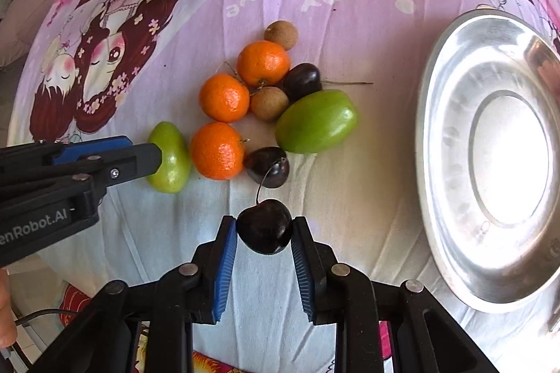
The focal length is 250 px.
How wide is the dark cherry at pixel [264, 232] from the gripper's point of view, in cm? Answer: 2.7 centimeters
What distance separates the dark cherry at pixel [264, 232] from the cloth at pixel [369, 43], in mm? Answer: 152 millimeters
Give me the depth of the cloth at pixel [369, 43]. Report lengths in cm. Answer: 16.0 centimeters
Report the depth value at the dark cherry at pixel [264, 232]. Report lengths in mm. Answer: 114 millimeters
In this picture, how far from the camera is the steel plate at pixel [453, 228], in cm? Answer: 13.1 centimeters
